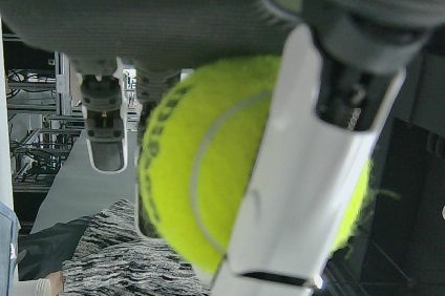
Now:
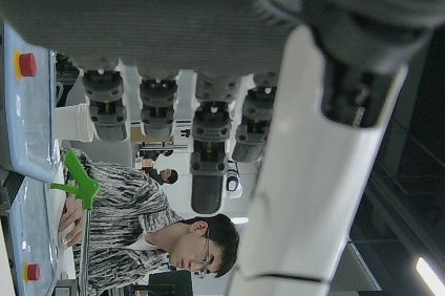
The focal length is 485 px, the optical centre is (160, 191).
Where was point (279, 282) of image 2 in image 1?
moved
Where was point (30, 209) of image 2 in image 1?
out of view
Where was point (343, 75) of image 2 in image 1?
on the gripper
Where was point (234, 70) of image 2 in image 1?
on the gripper
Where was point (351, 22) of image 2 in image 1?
on the gripper
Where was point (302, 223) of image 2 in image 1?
moved
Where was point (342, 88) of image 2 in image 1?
on the gripper
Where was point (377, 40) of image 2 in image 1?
on the gripper
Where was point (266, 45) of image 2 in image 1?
on the gripper
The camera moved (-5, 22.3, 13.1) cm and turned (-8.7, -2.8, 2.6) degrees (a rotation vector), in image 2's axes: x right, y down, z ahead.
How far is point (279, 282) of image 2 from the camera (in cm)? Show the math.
In image 1: it moved, so can't triangulate
Estimated depth: about 10.0 cm
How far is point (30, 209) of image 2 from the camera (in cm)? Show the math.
In image 1: out of view, so can't triangulate
Estimated depth: about 86.1 cm
